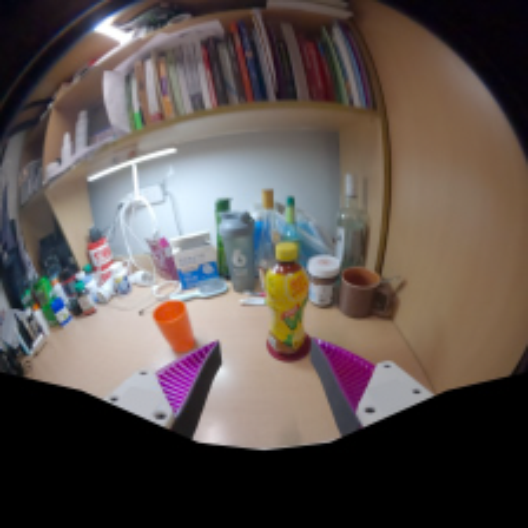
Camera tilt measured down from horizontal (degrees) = 27
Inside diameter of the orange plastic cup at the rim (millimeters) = 67
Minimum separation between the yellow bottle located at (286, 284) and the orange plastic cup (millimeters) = 149
